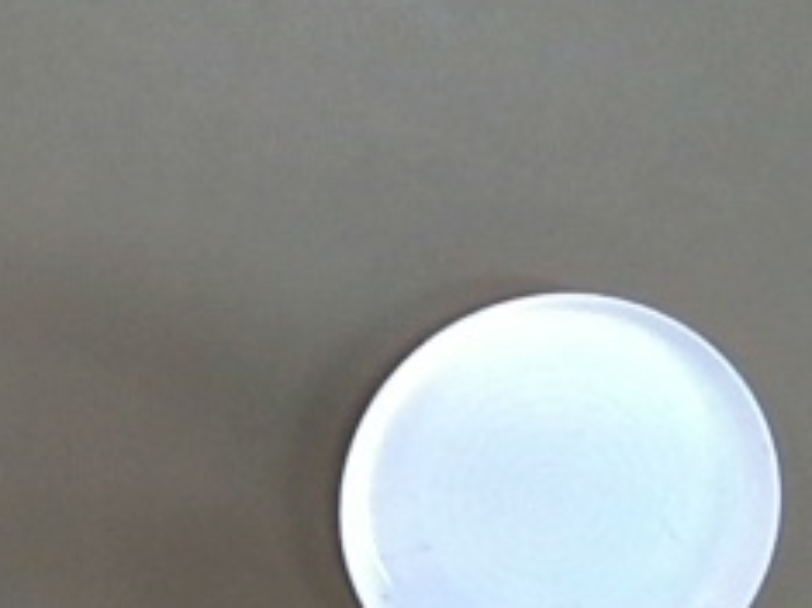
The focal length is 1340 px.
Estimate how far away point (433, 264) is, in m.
0.57
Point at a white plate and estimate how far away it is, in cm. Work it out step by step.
Location: (558, 499)
Endpoints: (343, 504), (779, 504)
Apparent span = 779 − 343 = 436 px
True span ≈ 18.4 cm
Distance = focal length × true span / apparent span = 1340 × 18.4 / 436 = 56.6 cm
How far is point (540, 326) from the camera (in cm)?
56.1
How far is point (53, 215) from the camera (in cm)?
56.5
